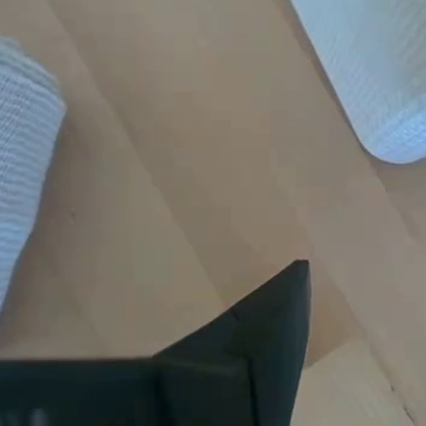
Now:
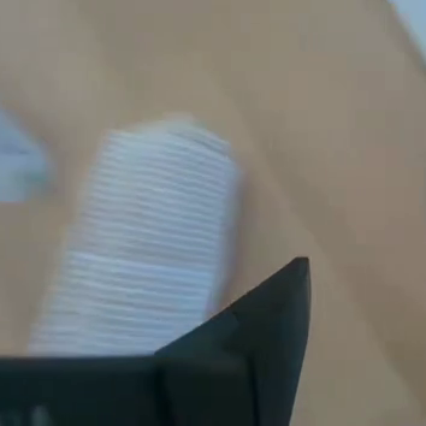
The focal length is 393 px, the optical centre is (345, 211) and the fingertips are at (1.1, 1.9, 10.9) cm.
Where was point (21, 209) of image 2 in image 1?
out of view
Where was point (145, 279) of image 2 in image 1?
out of view
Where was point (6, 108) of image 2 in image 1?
out of view
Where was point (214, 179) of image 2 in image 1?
[31, 114]
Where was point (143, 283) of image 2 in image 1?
out of view
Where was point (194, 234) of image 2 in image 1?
out of view
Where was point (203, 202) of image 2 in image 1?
[14, 139]
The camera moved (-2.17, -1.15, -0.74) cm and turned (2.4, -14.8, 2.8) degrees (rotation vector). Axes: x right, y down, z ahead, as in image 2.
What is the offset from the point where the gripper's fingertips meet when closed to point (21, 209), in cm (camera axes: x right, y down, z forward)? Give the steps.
In image 1: out of view, so can't triangulate
Depth by eye ≈ 19.3 cm
Right of the camera ≈ -16.2 cm
Down from the camera ≈ 0.0 cm
From the fingertips = (right, down, depth) − fingertips = (-16.2, 0.0, 19.3) − (1.1, 1.9, 10.9) = (-17.3, -1.9, 8.4) cm
Would closing now pinch that exact spot? no
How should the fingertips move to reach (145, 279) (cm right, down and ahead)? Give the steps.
In image 1: out of view, so can't triangulate
Depth by eye ≈ 15.7 cm
Right of the camera = (x − centre x) × depth ÷ focal length = (145 − 345) × 15.7 ÷ 393 = -8.0 cm
Down from the camera = (y − centre y) × depth ÷ focal length = (279 − 211) × 15.7 ÷ 393 = 2.7 cm
From the fingertips = (right, down, depth) − fingertips = (-8.0, 2.7, 15.7) − (1.1, 1.9, 10.9) = (-9.1, 0.8, 4.8) cm
Would closing now pinch that exact spot? no
